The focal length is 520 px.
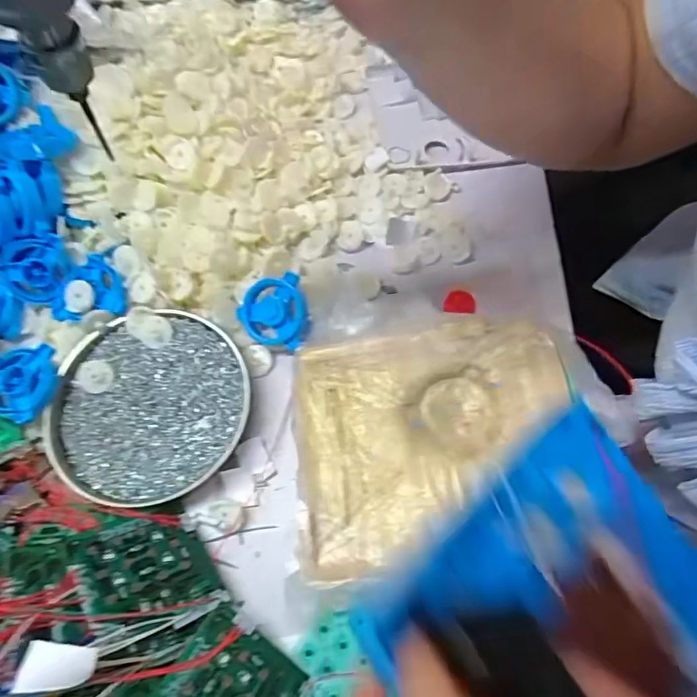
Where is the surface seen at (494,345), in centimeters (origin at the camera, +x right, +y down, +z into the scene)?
(9.8, -0.2, 34.7)

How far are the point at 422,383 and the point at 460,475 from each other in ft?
0.22

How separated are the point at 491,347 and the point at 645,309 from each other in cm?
15.7

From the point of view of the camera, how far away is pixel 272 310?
37.8 centimetres

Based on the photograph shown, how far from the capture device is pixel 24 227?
391 mm

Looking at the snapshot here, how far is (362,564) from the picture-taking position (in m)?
0.30

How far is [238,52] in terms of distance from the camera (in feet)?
1.63

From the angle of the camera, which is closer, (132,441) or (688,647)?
(688,647)

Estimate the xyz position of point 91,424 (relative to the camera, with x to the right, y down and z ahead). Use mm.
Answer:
(-181, 54, 366)

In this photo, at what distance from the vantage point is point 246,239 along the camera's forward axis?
39.9 centimetres

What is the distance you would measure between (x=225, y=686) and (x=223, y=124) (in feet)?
1.26

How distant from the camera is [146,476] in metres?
0.35

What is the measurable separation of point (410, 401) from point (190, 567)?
0.17 metres

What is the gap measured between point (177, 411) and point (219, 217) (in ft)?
0.48

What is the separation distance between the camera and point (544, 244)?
0.40 m

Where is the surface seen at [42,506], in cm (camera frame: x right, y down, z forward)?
(-19.0, 9.8, 32.3)

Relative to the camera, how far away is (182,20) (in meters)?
0.50

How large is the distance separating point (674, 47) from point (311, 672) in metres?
0.39

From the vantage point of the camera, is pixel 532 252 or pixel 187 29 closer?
pixel 532 252

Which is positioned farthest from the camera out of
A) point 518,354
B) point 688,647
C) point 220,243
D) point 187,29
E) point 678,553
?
point 187,29

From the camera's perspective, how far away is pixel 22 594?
0.876ft

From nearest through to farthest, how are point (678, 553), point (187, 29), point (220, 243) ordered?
point (678, 553), point (220, 243), point (187, 29)

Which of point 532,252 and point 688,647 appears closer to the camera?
point 688,647
